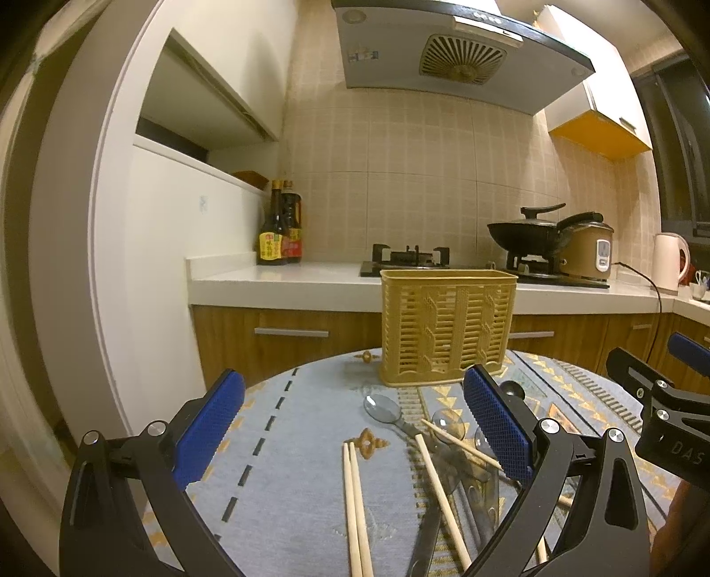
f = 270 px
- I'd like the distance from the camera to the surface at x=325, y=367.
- Approximately 39.2 cm.
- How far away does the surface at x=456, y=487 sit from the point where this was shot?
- Its depth is about 16.8 cm.
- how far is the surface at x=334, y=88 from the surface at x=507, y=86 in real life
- Roughly 72.3 cm.
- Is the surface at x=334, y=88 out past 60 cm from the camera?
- Yes.
